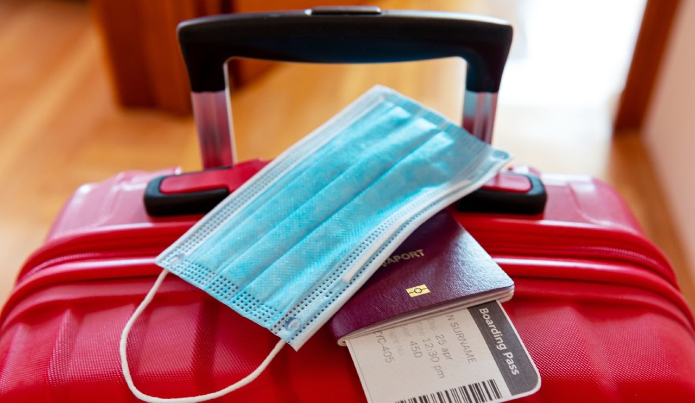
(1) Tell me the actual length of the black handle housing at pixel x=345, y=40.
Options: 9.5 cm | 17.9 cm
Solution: 17.9 cm
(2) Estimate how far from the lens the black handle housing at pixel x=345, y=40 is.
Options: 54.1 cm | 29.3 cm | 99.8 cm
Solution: 54.1 cm
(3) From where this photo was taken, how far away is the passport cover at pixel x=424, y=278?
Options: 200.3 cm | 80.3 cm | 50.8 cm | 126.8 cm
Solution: 50.8 cm
